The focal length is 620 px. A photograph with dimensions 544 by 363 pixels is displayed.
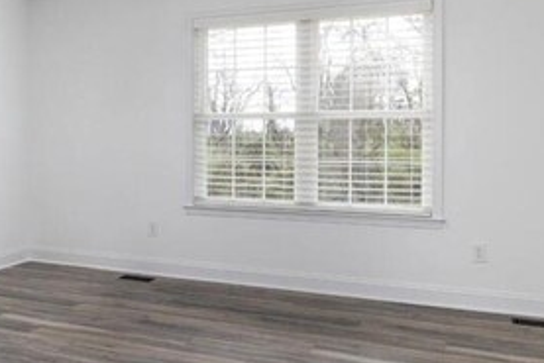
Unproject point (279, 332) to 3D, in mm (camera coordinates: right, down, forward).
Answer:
(26, 929, 3935)

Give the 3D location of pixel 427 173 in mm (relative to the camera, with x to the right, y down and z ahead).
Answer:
(1091, -67, 4780)

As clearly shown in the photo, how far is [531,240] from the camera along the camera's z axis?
15.1 feet

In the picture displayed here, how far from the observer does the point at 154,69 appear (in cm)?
528

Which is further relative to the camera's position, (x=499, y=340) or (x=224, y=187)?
(x=224, y=187)

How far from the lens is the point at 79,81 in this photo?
17.9ft

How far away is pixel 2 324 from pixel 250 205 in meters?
2.18

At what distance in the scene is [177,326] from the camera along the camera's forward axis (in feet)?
12.9

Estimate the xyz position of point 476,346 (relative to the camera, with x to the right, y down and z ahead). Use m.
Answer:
(1.14, 0.94, 3.87)

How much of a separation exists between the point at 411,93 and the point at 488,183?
32.4 inches

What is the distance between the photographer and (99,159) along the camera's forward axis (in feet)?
17.9

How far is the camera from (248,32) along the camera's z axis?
201 inches

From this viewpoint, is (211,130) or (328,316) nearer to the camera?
(328,316)

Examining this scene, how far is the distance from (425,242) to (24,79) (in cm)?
380

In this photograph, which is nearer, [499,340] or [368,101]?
[499,340]

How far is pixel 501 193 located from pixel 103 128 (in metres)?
3.23

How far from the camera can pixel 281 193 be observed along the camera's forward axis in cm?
511

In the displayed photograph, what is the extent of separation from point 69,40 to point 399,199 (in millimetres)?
3204

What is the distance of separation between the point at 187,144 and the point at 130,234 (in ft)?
3.18

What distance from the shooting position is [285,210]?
503 cm

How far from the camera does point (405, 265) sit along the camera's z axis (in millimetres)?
4799
